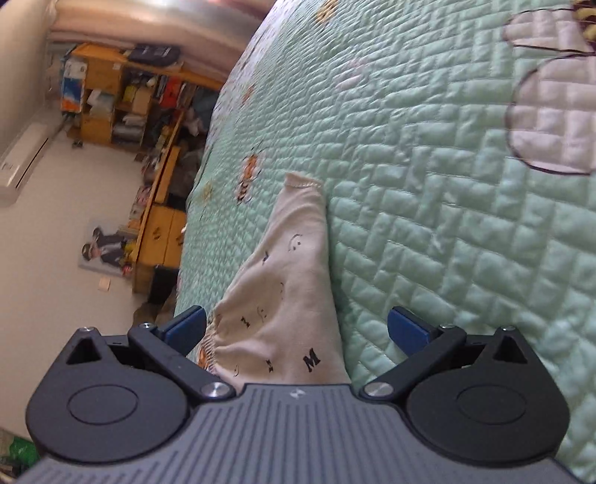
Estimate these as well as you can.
Of point (261, 8) and point (165, 113), the lower depth value goes to point (261, 8).
Taking depth into account, point (133, 73) and point (165, 113) are 0.52 m apart.
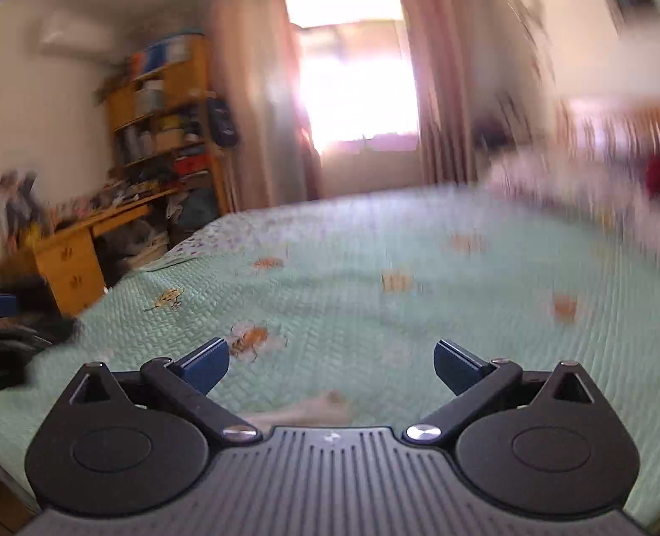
Of point (240, 209) and point (580, 354), the lower depth value goes to point (580, 354).
Taking depth into account, point (240, 209) and point (457, 34) are 2.41 m apart.
